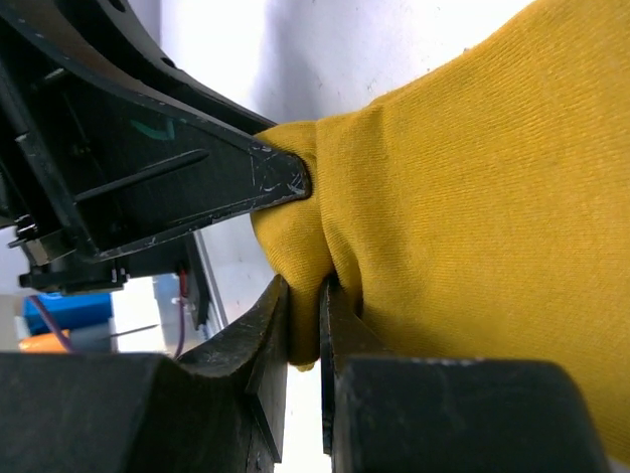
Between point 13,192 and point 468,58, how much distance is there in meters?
0.15

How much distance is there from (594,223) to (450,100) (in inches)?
1.65

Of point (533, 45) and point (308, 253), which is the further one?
point (308, 253)

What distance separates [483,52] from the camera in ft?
0.27

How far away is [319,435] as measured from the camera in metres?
0.19

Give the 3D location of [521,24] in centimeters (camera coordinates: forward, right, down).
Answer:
(7.6, 4.1, -4.2)

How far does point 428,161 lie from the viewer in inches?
3.89

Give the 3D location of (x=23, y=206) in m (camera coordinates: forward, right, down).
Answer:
(0.141, -0.103, -0.011)

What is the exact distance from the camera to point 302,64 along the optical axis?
0.17 metres

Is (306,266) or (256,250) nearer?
(306,266)

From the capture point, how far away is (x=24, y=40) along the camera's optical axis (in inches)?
5.00

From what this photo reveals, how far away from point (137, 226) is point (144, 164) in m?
0.03

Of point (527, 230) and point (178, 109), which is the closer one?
point (527, 230)

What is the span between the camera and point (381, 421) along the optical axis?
0.03 meters

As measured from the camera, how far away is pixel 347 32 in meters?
0.14

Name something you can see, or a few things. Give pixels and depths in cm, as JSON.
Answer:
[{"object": "sock", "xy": [475, 217], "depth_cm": 8.9}]

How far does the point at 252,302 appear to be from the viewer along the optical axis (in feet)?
0.90

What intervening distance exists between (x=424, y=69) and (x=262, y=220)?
7.4 centimetres
